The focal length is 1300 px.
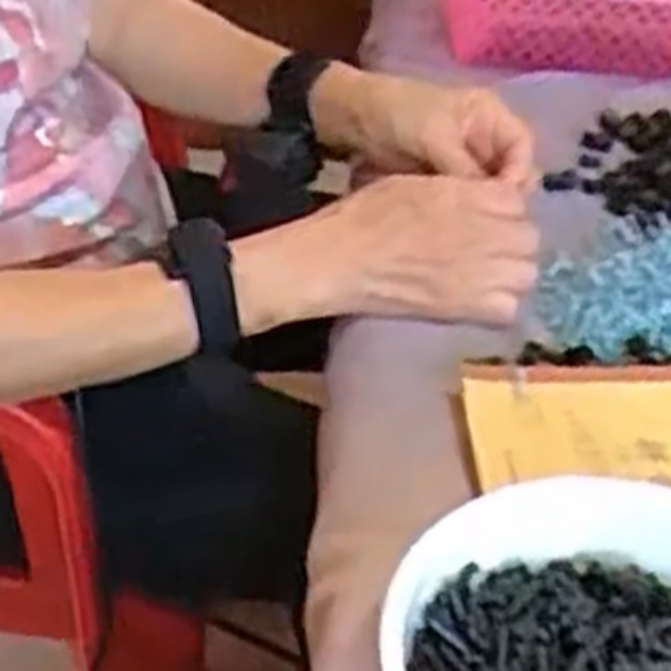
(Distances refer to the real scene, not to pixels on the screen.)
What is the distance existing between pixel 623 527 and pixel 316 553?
129 mm

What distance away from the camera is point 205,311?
2.146 feet

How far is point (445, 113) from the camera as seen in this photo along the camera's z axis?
724mm

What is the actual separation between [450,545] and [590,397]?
164mm

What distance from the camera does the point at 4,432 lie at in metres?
0.637

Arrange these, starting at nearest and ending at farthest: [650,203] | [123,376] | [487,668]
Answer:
[487,668] < [123,376] < [650,203]

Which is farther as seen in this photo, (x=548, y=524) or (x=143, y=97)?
(x=143, y=97)

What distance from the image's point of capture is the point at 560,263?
70.1 cm

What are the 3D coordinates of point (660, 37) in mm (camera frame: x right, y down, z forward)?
(218, -201, 873)

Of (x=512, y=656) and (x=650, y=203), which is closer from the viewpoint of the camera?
(x=512, y=656)

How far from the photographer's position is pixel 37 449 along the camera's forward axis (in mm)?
647

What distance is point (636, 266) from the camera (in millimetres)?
672

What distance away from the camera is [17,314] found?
1.943 ft

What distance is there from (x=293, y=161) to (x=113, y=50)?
0.535ft

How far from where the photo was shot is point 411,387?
625 mm

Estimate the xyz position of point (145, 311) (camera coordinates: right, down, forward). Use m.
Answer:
(-0.091, -0.012, 0.618)

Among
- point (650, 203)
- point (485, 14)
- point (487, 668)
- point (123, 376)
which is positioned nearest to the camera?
point (487, 668)

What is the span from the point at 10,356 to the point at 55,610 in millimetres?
221

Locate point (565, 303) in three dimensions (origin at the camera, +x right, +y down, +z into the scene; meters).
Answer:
(0.118, -0.017, 0.670)

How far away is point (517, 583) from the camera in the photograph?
18.86 inches

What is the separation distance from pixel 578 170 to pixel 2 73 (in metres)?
0.349

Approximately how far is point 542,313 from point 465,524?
219 mm

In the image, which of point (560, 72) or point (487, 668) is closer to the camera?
point (487, 668)
